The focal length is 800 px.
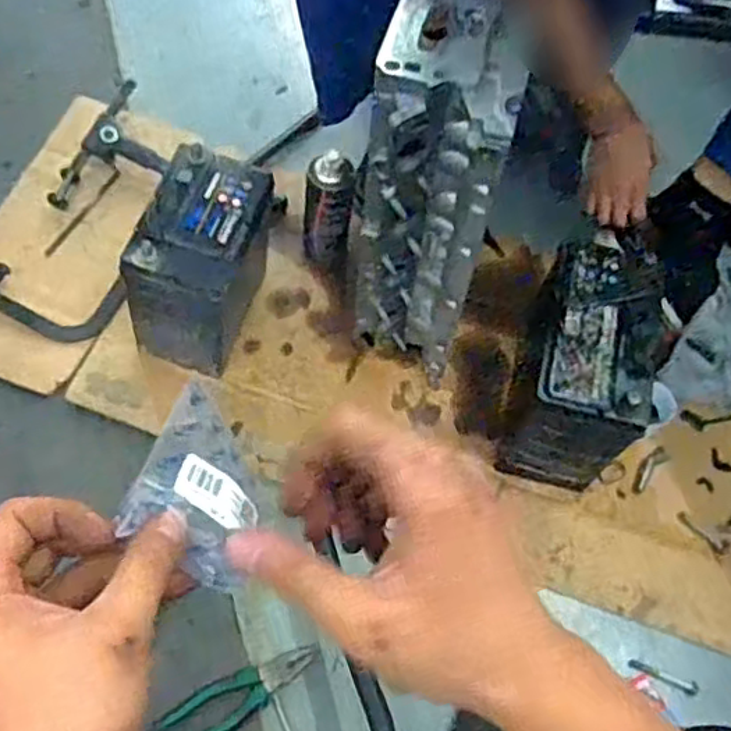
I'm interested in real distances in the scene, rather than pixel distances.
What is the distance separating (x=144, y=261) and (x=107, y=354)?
7.52 inches

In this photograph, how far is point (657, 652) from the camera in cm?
96.9

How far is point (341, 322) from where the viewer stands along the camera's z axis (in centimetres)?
115.0

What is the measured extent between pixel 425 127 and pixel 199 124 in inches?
26.71

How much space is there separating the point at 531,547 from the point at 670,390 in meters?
0.30

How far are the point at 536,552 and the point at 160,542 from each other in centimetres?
76.2

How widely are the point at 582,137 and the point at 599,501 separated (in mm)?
482

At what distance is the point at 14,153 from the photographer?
122.8 cm

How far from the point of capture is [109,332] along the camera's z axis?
1.07m

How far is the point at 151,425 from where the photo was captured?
1.03 metres

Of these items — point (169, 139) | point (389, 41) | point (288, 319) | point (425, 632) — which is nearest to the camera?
point (425, 632)

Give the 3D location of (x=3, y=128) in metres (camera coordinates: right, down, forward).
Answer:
(-0.570, -0.367, 1.263)

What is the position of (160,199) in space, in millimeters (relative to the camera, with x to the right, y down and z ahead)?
(-246, -194, 964)

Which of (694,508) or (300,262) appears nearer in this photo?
(694,508)

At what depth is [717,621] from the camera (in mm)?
1008

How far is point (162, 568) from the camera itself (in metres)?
0.32

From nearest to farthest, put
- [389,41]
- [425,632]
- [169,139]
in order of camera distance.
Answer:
[425,632]
[389,41]
[169,139]

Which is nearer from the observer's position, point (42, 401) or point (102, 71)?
point (42, 401)

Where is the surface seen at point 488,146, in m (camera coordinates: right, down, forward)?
(0.106, -0.191, 0.754)

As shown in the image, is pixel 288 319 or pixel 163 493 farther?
pixel 288 319

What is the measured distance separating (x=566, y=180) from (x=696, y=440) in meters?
0.40

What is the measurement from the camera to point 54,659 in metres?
0.28

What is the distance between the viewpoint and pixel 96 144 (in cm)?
119.9
